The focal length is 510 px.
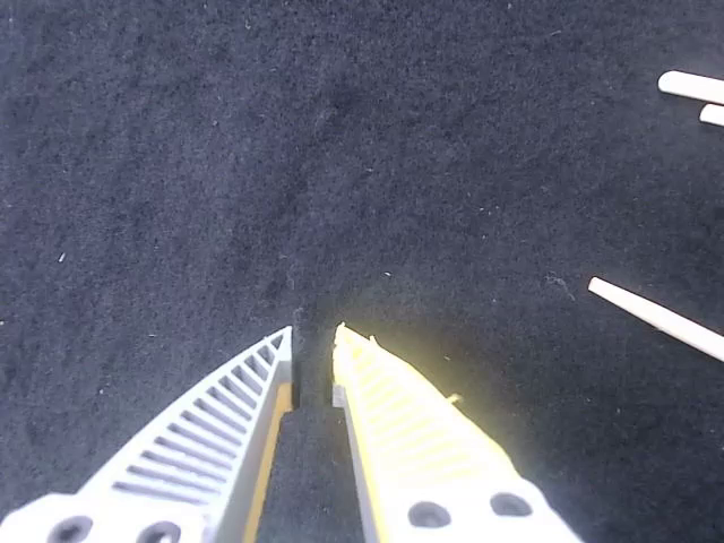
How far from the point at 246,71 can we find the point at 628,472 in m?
0.16

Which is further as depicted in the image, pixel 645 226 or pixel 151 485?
pixel 645 226

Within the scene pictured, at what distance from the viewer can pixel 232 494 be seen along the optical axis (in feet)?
0.26

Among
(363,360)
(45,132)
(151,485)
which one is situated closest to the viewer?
(151,485)

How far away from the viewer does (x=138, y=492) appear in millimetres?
77

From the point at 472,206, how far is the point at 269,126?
0.07 m

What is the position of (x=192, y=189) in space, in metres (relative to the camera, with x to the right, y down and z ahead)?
(-0.048, -0.023, 0.158)

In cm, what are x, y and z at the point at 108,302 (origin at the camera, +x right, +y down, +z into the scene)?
(-7.1, 1.1, 15.2)

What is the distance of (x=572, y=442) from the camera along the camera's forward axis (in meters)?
0.14

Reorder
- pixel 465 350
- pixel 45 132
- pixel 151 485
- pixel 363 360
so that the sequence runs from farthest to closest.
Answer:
pixel 45 132
pixel 465 350
pixel 363 360
pixel 151 485

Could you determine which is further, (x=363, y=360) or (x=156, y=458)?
(x=363, y=360)

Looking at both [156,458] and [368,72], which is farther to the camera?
[368,72]

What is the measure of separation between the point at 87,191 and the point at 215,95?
50 millimetres

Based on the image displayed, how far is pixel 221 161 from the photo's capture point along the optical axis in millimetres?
160

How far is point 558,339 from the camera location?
0.14m

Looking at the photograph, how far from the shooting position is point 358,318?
0.480 feet

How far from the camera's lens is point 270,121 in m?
0.16

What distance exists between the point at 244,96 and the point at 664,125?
12.6 cm

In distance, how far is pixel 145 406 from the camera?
144mm

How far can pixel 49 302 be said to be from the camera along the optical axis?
0.503 feet

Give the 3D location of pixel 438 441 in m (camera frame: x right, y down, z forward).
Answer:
(0.015, 0.030, 0.089)

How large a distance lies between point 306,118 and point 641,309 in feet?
0.36

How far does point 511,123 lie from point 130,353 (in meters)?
0.13
